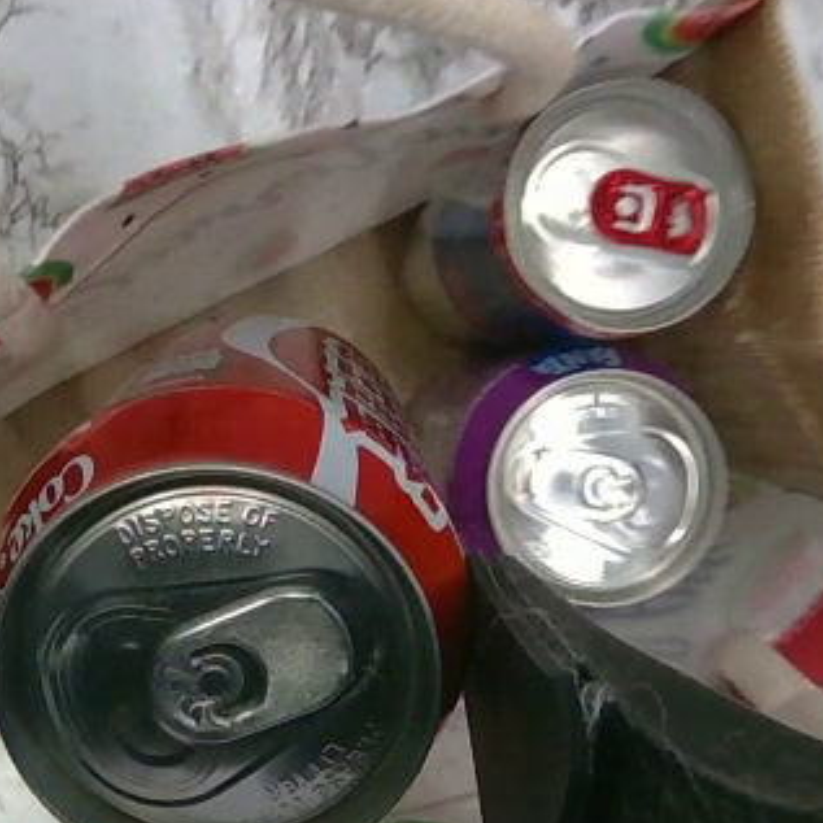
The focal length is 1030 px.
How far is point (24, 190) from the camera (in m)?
0.333
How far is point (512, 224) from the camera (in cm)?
20.7
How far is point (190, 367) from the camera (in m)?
0.148
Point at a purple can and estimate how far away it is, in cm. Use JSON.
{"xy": [580, 466], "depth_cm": 22.9}
